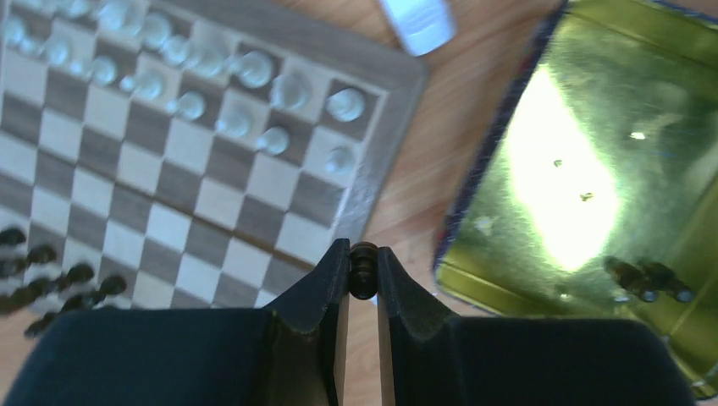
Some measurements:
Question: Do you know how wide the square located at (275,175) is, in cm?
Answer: 3.1 cm

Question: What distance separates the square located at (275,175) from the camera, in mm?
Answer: 234 mm

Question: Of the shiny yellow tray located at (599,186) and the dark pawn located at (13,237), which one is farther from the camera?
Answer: The dark pawn

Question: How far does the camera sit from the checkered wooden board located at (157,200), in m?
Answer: 0.252 m

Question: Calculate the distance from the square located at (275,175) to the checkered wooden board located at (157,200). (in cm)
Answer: 9.0 cm

